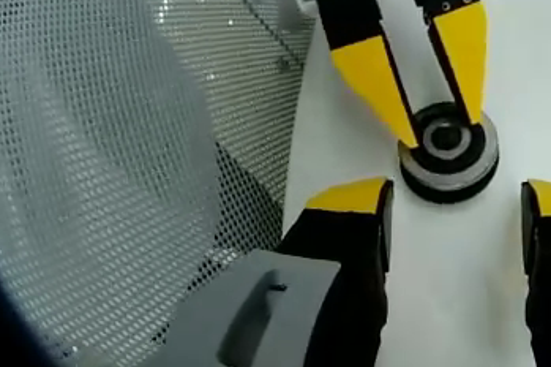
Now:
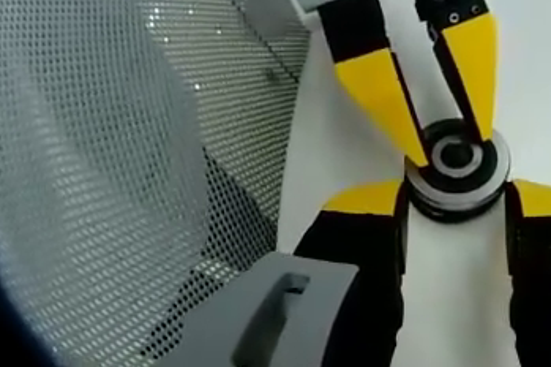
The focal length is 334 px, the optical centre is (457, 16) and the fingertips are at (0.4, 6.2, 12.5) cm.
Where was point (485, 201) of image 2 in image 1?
[473, 181]
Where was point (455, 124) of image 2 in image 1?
[447, 107]
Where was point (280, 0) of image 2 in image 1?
out of view
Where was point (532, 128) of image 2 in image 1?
[524, 112]
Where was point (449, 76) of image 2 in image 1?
[442, 62]
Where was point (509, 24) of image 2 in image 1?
[502, 7]
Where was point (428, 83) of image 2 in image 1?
[423, 67]
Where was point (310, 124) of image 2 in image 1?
[314, 109]
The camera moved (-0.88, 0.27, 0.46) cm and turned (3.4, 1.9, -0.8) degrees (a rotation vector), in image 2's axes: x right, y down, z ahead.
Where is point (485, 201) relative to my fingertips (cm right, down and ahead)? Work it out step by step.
In image 1: (473, 181)
Lens distortion: significant, but it mostly cancels in the depth
Corrected for the turn = (473, 181) rotated by (-3.4, -1.9, 0.8) degrees = (460, 206)
Disparity in x = 460 - 485 = -25 px
Pixels from centre = 460 - 457 = 3 px
Depth = (focal length * move right - pixels from centre * move ahead) / disparity = (334 * (-0.88) - 3 * 0.46) / (-25) = (-293.92 - 1.38) / (-25) = -295.3 / (-25) = 11.8 cm
Right of the camera ~ 1.1 cm
Down from the camera ~ 7.3 cm
Offset = (right, down, depth) - fingertips = (1.1, 7.3, 11.8) - (0.4, 6.2, 12.5) = (0.7, 1.1, -0.7) cm
If I closed now, would that point be between the fingertips? maybe
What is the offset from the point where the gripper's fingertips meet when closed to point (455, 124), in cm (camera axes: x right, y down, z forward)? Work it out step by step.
In image 1: (447, 107)
Lens distortion: small
Corrected for the turn = (447, 107) rotated by (-3.4, -1.9, 0.8) degrees = (434, 129)
Disparity in x = 434 - 455 = -21 px
Pixels from centre = 434 - 457 = -23 px
Depth = (focal length * move right - pixels from centre * move ahead) / disparity = (334 * (-0.88) - (-23) * 0.46) / (-21) = (-293.92 - (-10.58)) / (-21) = -283.34 / (-21) = 13.5 cm
Right of the camera = (x - centre x) * depth / focal length = (455 - 457) * 13.5 / 334 = -0.1 cm
Down from the camera = (y - centre y) * depth / focal length = (124 - 16) * 13.5 / 334 = 4.4 cm
Offset = (right, down, depth) - fingertips = (-0.1, 4.4, 13.5) - (0.4, 6.2, 12.5) = (-0.5, -1.8, 1.0) cm
If I closed now, would that point be between the fingertips? maybe
